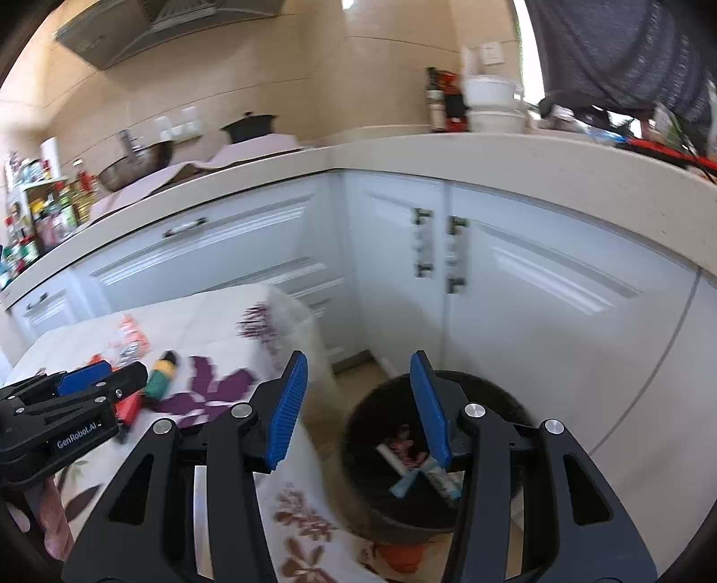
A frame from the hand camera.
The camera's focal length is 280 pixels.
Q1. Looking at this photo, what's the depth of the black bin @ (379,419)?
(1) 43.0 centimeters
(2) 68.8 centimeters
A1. (1)

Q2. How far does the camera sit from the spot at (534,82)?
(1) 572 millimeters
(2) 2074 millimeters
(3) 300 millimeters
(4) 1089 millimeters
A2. (1)

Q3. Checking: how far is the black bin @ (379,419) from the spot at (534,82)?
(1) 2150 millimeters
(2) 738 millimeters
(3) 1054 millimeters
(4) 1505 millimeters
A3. (3)

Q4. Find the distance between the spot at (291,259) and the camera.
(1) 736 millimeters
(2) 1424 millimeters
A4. (1)

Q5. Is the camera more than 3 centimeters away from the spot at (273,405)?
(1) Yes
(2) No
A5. (1)

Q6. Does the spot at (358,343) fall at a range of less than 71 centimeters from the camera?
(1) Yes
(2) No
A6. (2)

